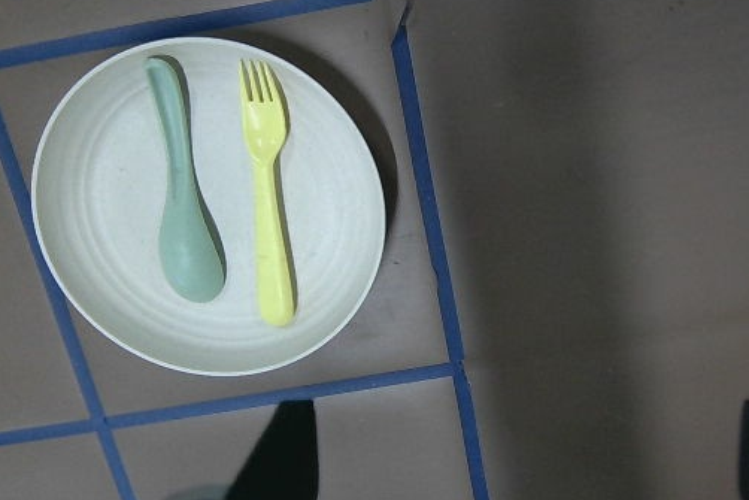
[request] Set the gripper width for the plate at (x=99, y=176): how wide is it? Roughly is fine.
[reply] Approx. 20 centimeters
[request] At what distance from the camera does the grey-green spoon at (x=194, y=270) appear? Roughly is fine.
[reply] Approx. 43 centimeters
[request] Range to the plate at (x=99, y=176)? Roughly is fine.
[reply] Approx. 42 centimeters
